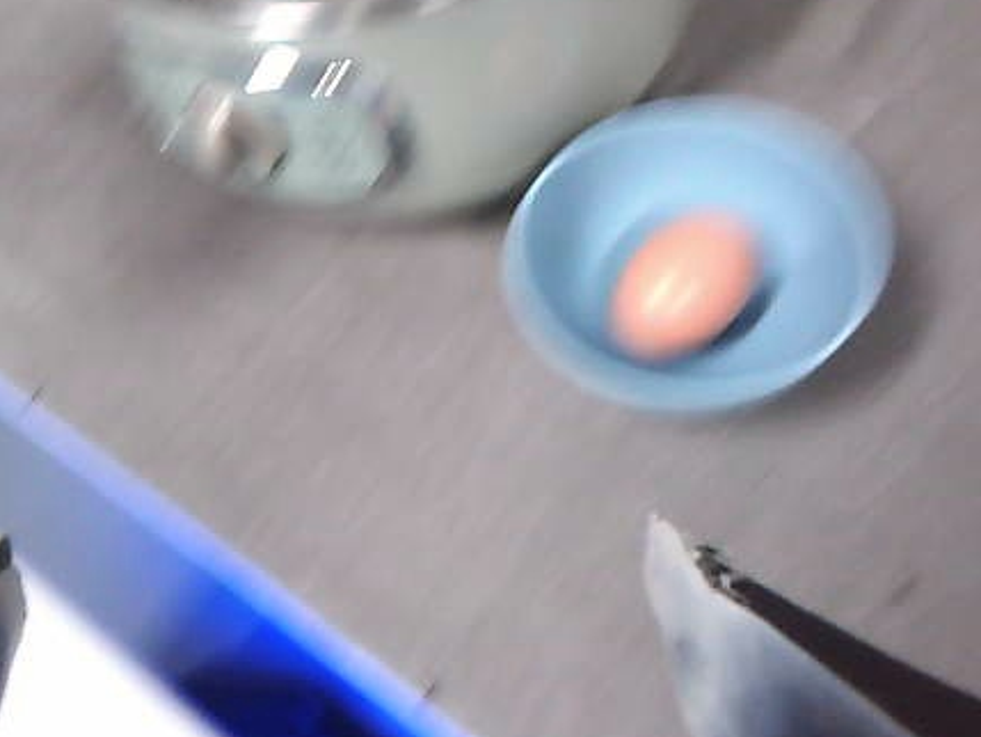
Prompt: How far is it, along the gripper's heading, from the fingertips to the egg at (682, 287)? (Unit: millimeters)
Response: 234 millimeters

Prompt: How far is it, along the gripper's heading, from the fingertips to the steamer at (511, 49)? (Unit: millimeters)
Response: 250 millimeters

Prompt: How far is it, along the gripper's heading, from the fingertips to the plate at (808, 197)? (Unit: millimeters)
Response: 250 millimeters

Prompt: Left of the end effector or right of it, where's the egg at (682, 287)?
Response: Right

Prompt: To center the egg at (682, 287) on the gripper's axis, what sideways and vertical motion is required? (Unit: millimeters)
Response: Right: 120 millimeters, down: 34 millimeters

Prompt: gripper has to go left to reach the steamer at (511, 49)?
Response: No

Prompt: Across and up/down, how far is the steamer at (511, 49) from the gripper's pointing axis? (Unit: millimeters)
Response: Right: 58 millimeters, up: 46 millimeters

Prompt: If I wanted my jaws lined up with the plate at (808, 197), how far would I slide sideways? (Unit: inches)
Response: Right: 6.6 inches

